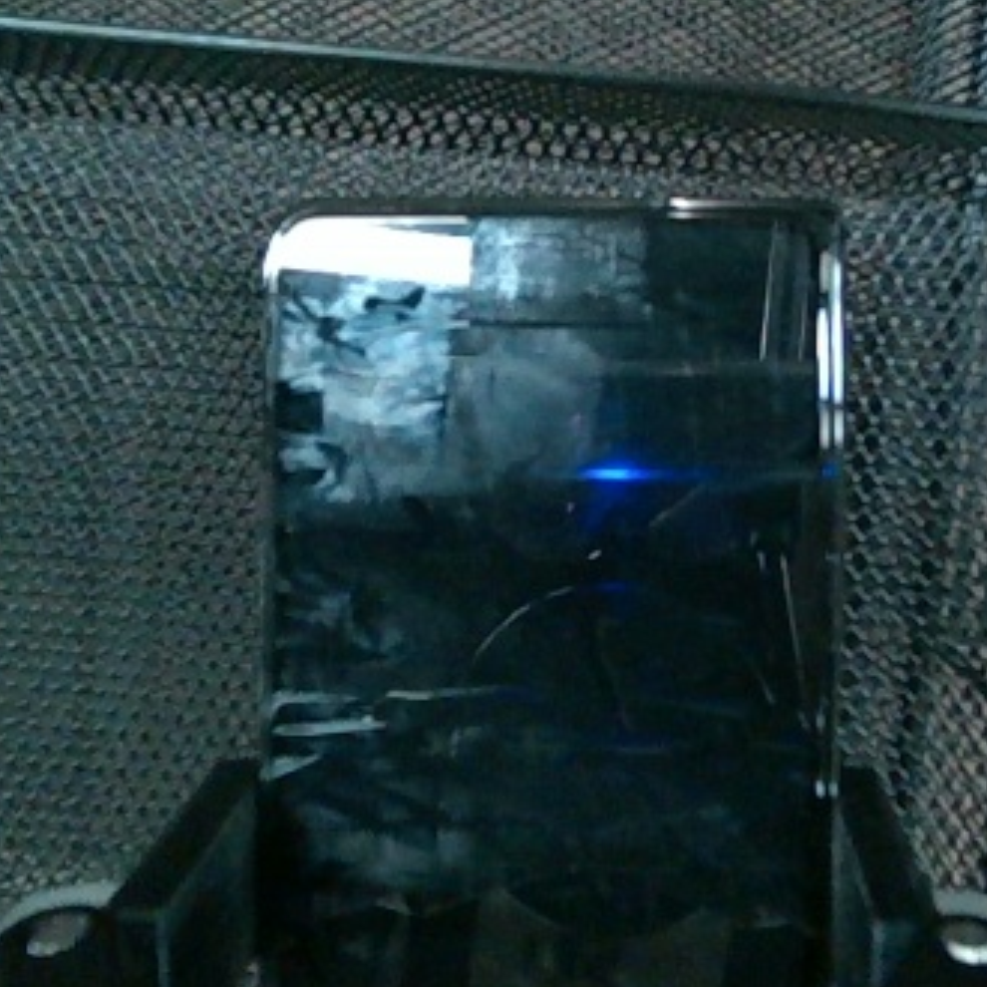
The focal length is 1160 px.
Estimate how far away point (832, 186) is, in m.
0.166
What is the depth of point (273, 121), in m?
0.156
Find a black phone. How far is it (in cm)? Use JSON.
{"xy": [560, 417], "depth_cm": 13.9}
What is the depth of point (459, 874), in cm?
14.0
